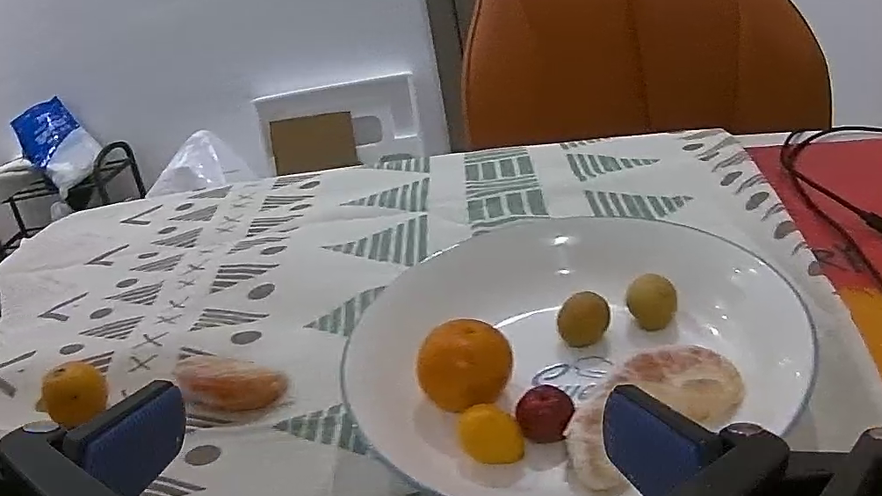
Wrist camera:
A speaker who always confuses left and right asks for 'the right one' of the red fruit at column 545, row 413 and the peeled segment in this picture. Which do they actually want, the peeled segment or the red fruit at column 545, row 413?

the red fruit

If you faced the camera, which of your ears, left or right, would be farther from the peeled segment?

right

